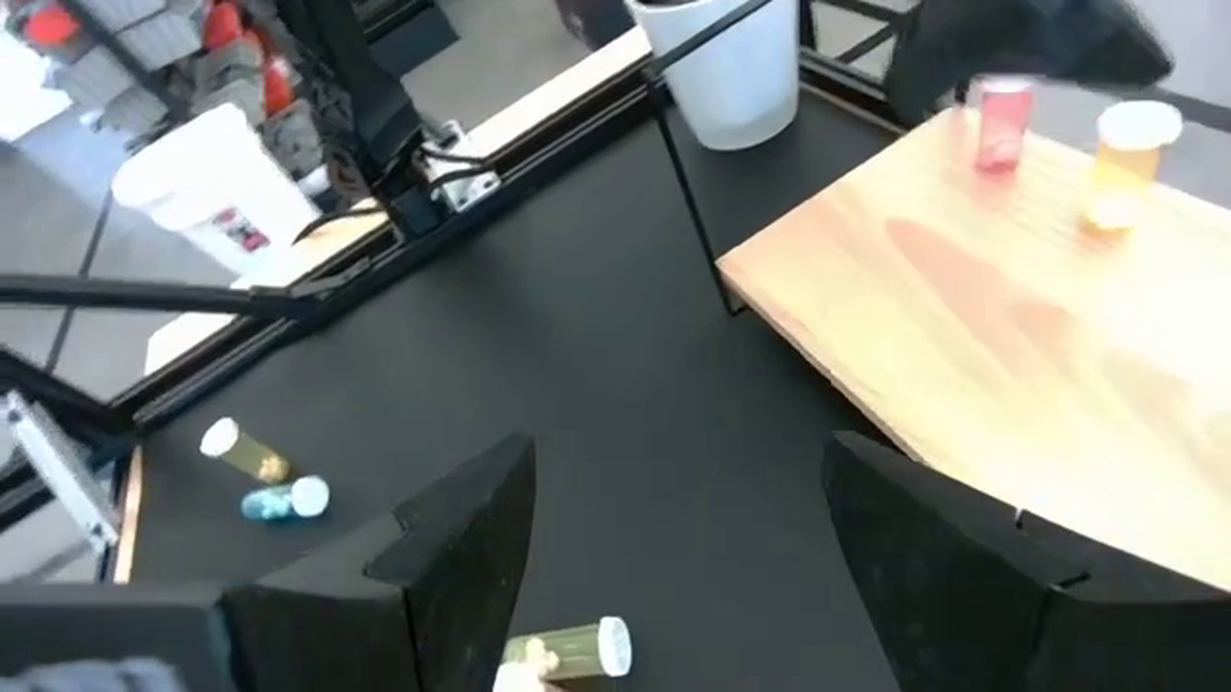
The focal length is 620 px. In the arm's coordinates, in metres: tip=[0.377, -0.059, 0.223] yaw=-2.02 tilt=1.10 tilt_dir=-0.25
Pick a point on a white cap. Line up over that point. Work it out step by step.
White cap: at (612, 631)
Going straight down, the gripper lands: below the image
Offset right in the image: about -0.101 m
Offset up in the image: about 0.037 m
Image right, in the arm's axes = (cos(yaw), sin(yaw)) = (cos(-2.02), sin(-2.02)) = (-0.434, -0.901)
Image up, in the arm's axes = (-sin(yaw), cos(yaw)) = (0.901, -0.434)
Move = offset right * image right + offset up * image up = -0.101 * (-0.434, -0.901) + 0.037 * (0.901, -0.434) = (0.077, 0.075) m
New position = tip + move = (0.377, -0.059) + (0.077, 0.075) = (0.454, 0.016) m
Distance to move = sqrt(0.077^2 + 0.075^2) = 0.107 m
Lined up already (within 0.02 m)? 0.107 >= 0.02, so no
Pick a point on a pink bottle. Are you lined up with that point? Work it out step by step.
Pink bottle: at (993, 147)
Going straight down, the gripper lands: below the image
Offset right in the image: about 0.153 m
Offset up in the image: about 0.263 m
Image right, in the arm's axes = (cos(yaw), sin(yaw)) = (cos(-2.02), sin(-2.02)) = (-0.434, -0.901)
Image up, in the arm's axes = (-sin(yaw), cos(yaw)) = (0.901, -0.434)
Move = offset right * image right + offset up * image up = 0.153 * (-0.434, -0.901) + 0.263 * (0.901, -0.434) = (0.171, -0.252) m
New position = tip + move = (0.377, -0.059) + (0.171, -0.252) = (0.548, -0.311) m
Distance to move = sqrt(0.171^2 + (-0.252)^2) = 0.305 m
Lined up (within 0.02 m)? 0.305 >= 0.02, so no
